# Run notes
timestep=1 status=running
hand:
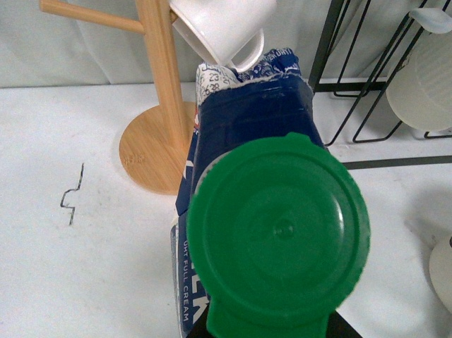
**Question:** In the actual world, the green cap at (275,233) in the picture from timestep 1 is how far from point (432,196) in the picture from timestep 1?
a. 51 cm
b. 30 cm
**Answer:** b

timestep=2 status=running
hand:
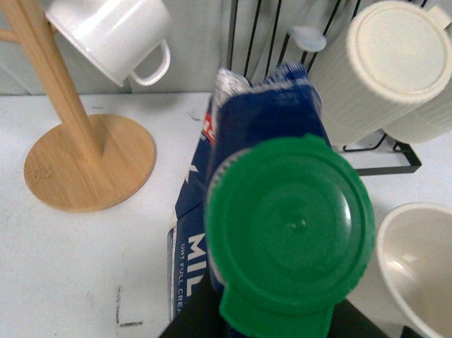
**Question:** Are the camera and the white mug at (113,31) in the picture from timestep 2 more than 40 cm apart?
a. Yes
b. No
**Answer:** b

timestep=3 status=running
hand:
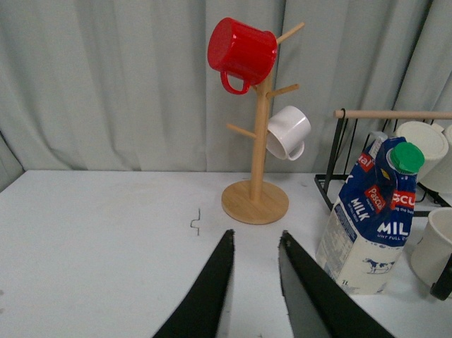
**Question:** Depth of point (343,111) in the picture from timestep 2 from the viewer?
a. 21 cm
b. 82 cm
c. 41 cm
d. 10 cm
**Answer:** a

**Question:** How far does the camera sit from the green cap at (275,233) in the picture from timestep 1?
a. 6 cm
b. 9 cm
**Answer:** a

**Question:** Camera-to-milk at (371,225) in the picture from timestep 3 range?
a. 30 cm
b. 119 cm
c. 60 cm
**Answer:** a

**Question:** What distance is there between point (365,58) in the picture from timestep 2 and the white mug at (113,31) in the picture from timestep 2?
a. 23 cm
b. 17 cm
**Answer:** b

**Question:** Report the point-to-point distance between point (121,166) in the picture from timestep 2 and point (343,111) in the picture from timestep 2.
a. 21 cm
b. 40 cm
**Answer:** a

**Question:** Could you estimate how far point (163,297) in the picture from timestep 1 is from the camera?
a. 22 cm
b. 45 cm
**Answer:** a

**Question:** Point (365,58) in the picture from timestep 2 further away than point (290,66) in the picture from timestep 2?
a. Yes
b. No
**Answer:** a

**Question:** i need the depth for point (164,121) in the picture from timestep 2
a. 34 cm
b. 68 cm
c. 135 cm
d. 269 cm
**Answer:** a

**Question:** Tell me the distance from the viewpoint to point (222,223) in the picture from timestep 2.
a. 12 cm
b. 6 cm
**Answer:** b

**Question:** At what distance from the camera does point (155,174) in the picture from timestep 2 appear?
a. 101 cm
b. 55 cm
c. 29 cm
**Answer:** c

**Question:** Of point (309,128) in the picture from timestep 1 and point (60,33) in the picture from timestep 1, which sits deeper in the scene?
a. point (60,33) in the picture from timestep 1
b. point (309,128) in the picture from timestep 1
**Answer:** a

